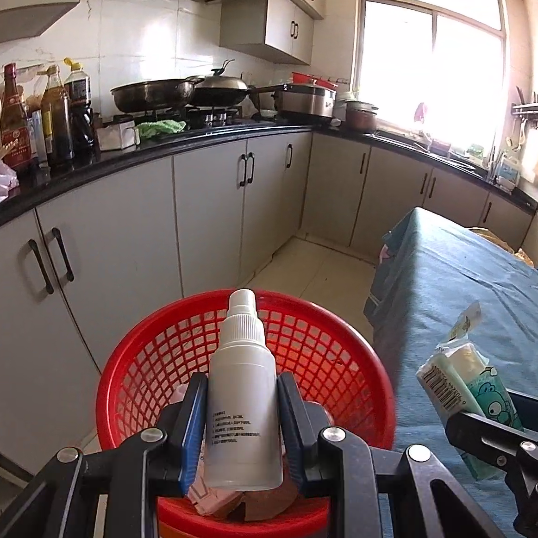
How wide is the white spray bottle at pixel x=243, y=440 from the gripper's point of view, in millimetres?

27 millimetres or so.

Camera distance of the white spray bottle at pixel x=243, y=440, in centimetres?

Its depth is about 9.2 centimetres.

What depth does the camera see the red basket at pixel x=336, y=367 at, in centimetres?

The red basket at pixel x=336, y=367 sits about 23.2 centimetres away.

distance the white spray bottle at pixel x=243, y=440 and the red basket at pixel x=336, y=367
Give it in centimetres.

About 16.1 centimetres, straight-line.

